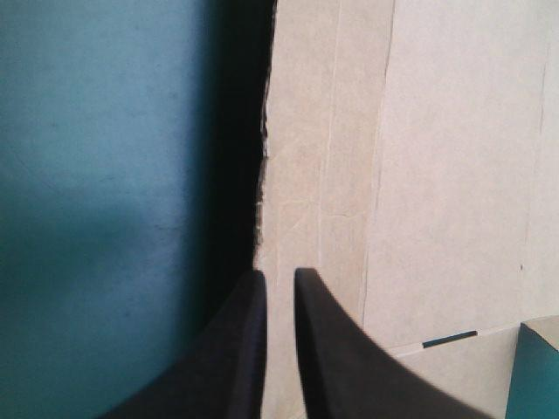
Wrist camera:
the teal-green cover at (534, 380) distance (gripper tips): 29.8 cm.
